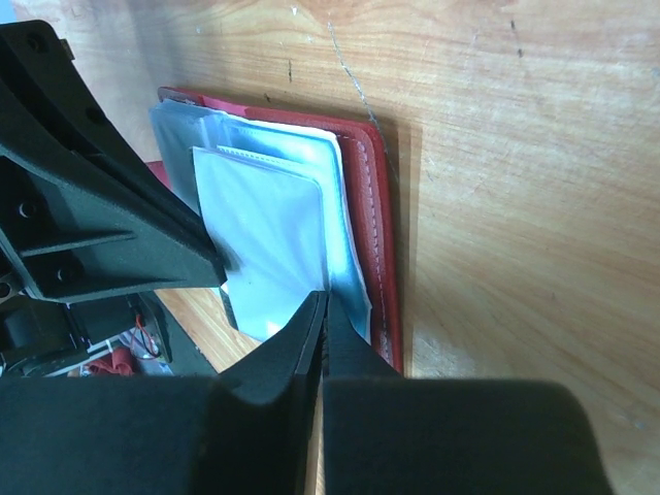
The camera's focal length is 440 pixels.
How far from the camera would you say the spot at 258,197 is? Reply in plain English. Answer: The spot at 258,197 is at a depth of 6.0 in.
distance from camera to the spot at 175,76? Reply in plain English. Answer: Relative to the camera, the spot at 175,76 sits at a depth of 8.3 in.
Check: the spot at 612,233 nearer than 4 in to camera? Write 1 for yes and 0 for no. Answer: 1
Estimate depth: the spot at 54,172. Reply in plain English. Answer: The estimated depth of the spot at 54,172 from the camera is 6.1 in.
